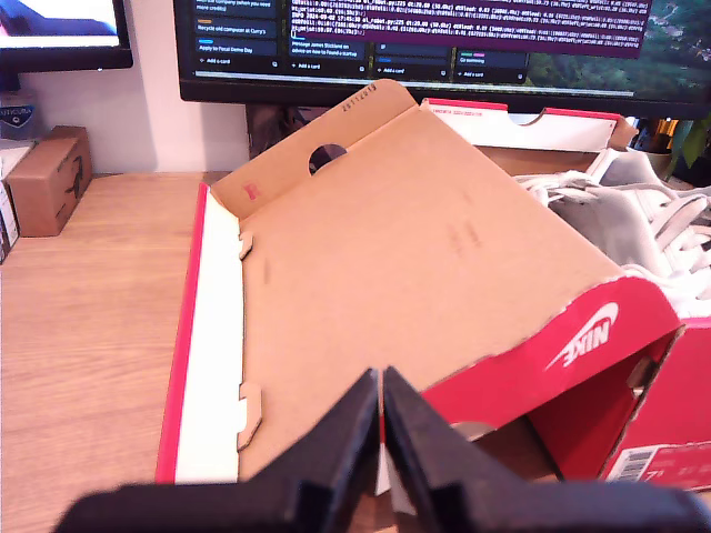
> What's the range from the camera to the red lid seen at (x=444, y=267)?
around 26.6 cm
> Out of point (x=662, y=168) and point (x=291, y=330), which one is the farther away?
point (x=662, y=168)
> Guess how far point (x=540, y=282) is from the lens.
around 22.3 cm
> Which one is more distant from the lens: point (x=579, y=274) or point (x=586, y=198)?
point (x=586, y=198)
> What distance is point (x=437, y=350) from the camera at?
around 22.5 cm
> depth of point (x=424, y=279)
around 26.8 cm
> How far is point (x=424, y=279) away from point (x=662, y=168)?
around 56.4 cm
